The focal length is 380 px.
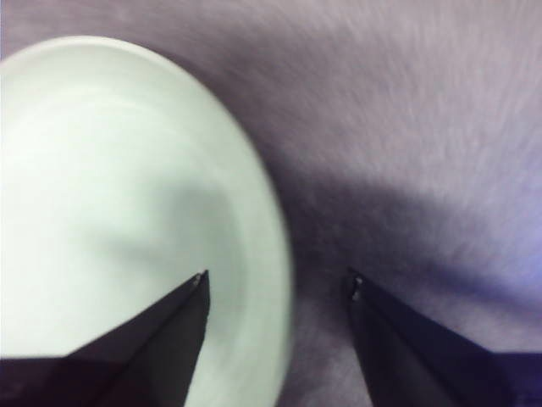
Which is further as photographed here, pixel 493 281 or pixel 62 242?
pixel 62 242

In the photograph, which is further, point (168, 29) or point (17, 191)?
point (17, 191)

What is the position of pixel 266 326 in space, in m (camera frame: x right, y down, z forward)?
(-0.004, 0.048, 0.153)

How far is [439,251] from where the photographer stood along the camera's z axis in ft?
0.449

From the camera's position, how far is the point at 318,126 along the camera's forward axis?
5.97 inches

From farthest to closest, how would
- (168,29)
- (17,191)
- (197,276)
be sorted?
(17,191) → (168,29) → (197,276)

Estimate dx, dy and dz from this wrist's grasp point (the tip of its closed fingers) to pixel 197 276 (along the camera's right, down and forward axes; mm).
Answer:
(-25, -3, -9)

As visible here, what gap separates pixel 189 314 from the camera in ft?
0.351

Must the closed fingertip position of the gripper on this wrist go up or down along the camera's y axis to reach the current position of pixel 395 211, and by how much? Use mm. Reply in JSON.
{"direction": "up", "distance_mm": 24}

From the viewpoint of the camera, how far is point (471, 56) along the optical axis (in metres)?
0.131

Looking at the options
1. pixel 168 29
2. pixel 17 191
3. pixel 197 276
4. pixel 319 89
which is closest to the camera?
pixel 197 276

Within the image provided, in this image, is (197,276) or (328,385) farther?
(328,385)

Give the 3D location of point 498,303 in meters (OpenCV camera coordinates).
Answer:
(0.075, 0.034, 0.131)

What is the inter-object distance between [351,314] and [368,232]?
0.035 metres

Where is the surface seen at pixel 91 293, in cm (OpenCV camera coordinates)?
(-8.9, 4.3, 18.5)

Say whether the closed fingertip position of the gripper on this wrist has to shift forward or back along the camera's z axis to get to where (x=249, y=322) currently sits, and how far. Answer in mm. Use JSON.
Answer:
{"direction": "forward", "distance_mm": 25}

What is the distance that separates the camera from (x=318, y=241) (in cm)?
15.1

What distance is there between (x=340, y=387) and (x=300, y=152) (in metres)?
0.094

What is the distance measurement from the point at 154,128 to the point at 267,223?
0.223 ft

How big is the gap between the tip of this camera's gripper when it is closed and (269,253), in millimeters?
20

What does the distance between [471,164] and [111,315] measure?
0.166 metres

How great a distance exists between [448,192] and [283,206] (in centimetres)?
6.1

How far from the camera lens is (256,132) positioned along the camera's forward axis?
0.160m

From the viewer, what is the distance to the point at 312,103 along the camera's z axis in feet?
0.500

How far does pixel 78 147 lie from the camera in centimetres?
18.8

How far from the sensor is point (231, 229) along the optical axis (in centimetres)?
16.0

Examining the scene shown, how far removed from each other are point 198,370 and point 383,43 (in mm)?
152
